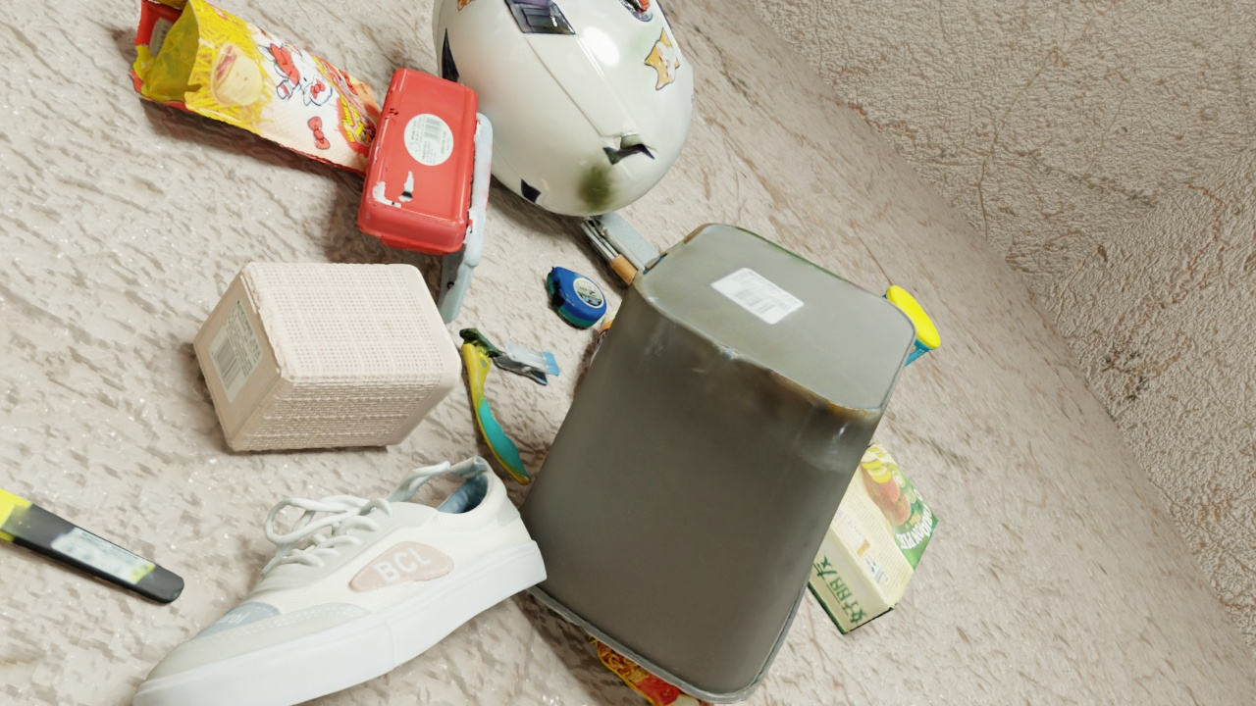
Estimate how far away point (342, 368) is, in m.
0.48
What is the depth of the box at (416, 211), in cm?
71.0
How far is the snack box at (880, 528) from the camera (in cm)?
92.1
